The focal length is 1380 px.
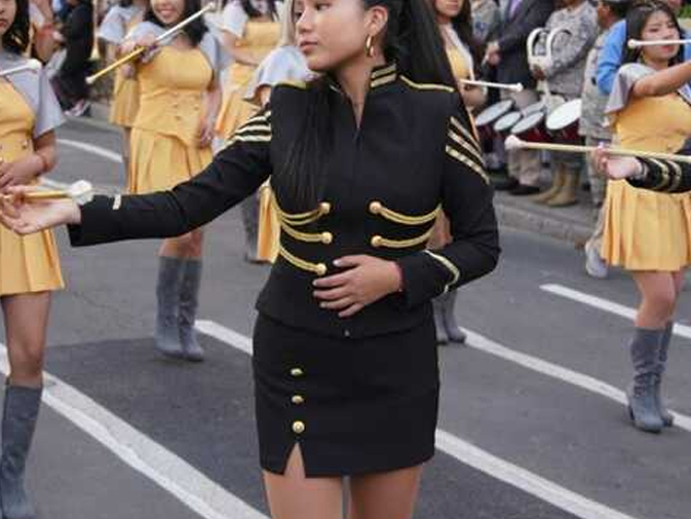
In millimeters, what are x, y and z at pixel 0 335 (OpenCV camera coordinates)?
(-1949, 429, 7772)

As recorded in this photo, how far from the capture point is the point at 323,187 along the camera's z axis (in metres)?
3.20

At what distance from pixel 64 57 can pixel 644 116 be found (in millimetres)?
13487

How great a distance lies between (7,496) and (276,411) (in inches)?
81.9

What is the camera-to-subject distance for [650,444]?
20.1ft

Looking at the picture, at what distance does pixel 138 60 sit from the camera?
24.7ft

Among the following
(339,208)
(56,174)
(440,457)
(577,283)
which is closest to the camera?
(339,208)

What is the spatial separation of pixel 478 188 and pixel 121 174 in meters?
10.2

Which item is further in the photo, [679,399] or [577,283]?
[577,283]

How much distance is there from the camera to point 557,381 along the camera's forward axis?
280 inches

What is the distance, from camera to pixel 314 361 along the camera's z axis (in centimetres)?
324

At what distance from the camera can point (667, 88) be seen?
595 centimetres

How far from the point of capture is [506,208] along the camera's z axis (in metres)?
11.9

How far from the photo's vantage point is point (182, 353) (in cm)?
732

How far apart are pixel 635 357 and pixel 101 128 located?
11.6 meters

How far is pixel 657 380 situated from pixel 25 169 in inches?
122

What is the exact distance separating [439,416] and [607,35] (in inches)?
98.6

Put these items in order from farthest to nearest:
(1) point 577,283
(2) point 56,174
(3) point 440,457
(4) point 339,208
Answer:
(2) point 56,174 > (1) point 577,283 > (3) point 440,457 > (4) point 339,208

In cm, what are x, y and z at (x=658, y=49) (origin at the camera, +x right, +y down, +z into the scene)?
(143, -95, 630)

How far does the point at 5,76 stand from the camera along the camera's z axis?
4.89 m

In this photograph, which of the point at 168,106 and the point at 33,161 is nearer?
the point at 33,161

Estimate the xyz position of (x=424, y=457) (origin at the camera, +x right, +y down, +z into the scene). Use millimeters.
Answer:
(191, 480, 3354)
